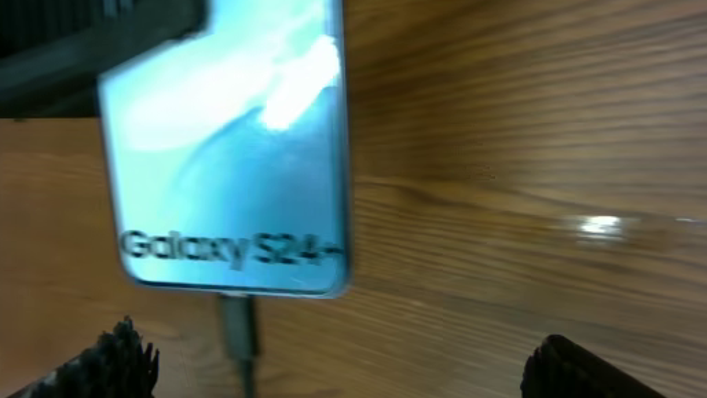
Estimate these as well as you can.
Suppose you drive the end effector forward by 9.6 centimetres. Would you still come up short of the phone at (224, 119)? (yes/no) No.
Test item: indicate whether the phone at (224, 119) is located left or right of the gripper. From what I can see, left.
According to the camera on the gripper, do we move up or down to point at the phone at (224, 119)? Up in the wrist-cam view.
